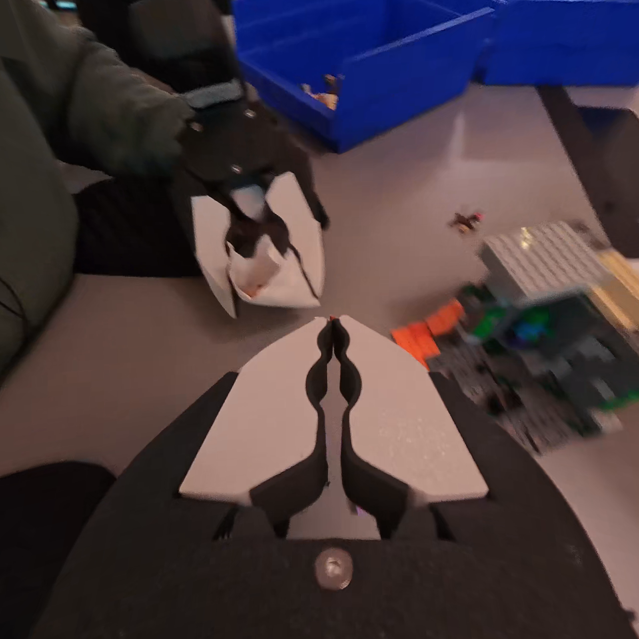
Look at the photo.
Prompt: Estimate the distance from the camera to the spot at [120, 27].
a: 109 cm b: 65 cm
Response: a

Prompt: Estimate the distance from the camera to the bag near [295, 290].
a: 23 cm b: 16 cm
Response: a

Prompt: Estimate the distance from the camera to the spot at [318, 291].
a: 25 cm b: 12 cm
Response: a

